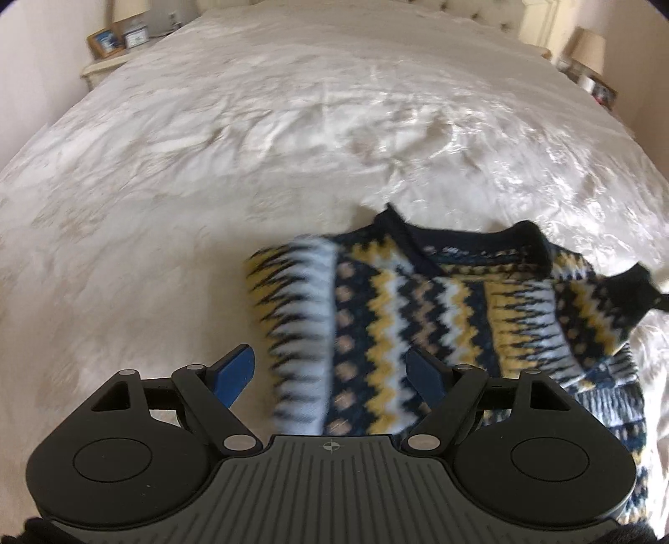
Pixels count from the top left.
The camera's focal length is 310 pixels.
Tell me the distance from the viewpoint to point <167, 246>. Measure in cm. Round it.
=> 26
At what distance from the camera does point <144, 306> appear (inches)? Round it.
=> 9
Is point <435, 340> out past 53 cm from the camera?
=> No
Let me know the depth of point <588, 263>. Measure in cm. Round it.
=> 28
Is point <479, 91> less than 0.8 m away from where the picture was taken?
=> Yes
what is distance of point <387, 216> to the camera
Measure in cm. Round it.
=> 28
